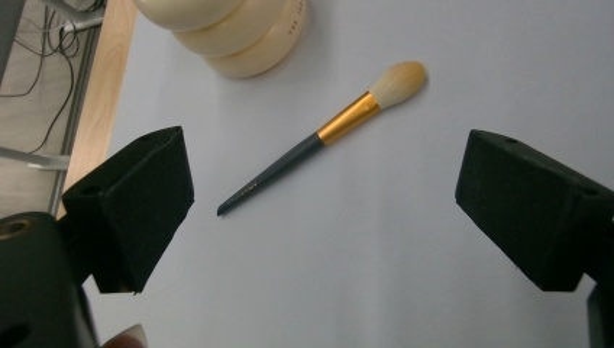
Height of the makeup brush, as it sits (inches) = 0.6
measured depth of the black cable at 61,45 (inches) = 63.4
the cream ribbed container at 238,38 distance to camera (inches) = 8.7
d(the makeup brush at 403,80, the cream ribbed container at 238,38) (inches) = 4.6
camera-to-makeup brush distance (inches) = 8.0
